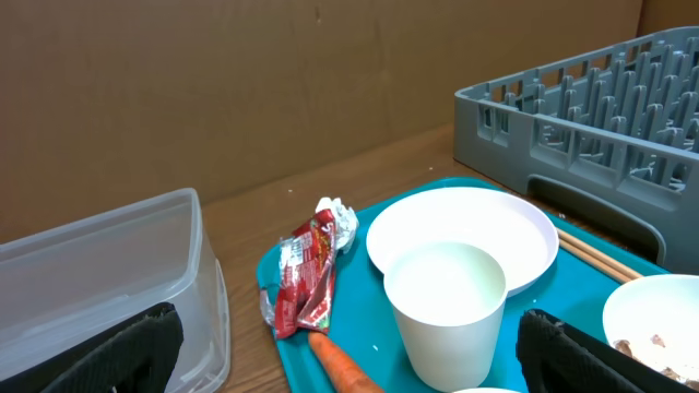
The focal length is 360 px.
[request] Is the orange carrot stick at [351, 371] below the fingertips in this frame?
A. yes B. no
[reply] A
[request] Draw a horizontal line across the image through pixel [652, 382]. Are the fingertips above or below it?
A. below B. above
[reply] B
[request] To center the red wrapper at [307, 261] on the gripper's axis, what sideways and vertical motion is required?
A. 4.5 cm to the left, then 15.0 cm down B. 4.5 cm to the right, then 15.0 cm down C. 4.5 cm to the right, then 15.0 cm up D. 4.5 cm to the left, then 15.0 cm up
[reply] A
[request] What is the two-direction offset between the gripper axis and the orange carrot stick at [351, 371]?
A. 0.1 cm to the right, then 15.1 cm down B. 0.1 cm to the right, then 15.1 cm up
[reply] A
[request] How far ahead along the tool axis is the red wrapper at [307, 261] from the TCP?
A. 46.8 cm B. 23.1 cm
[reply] B
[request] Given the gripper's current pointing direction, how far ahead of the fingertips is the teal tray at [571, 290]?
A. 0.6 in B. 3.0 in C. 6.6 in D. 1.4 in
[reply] C
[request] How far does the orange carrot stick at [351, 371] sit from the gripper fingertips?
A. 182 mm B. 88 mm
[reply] A
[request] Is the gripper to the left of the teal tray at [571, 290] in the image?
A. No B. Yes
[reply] B
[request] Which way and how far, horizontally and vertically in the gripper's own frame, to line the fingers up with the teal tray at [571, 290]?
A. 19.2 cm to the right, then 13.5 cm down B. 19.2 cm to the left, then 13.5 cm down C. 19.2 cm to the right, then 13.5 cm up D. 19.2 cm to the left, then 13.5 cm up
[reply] A
